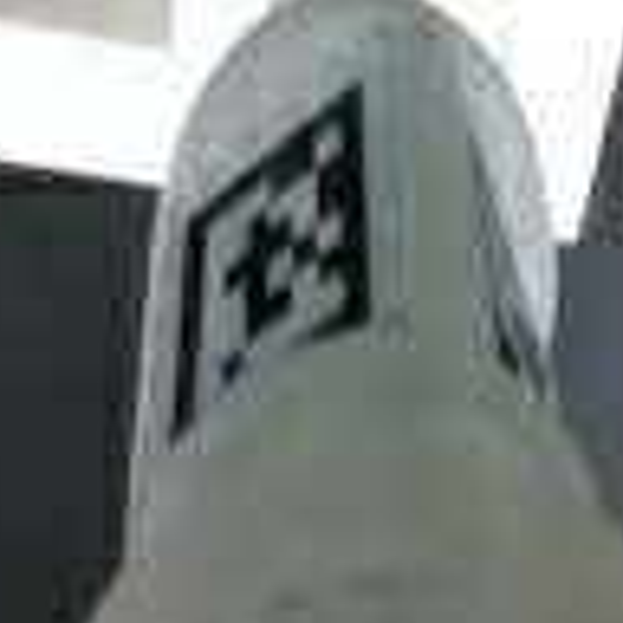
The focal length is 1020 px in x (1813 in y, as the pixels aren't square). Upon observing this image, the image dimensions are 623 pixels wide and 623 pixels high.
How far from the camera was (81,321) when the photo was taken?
281mm

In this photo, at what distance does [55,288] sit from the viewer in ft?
0.91

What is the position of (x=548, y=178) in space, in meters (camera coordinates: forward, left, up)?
(0.227, -0.053, 0.017)

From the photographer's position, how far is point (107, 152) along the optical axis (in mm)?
225

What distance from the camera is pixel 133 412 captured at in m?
0.29

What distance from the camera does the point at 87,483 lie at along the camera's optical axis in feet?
1.00

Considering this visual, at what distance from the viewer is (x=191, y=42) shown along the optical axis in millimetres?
177

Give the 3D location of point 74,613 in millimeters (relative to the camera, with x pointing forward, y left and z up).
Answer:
(327, 76, -54)

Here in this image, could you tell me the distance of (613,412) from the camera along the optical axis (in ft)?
0.97

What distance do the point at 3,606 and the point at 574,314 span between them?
0.602ft

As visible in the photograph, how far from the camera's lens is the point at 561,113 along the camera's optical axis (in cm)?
22.0

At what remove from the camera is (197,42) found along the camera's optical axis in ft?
0.58

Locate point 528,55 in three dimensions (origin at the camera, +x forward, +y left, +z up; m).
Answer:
(0.215, -0.046, 0.030)
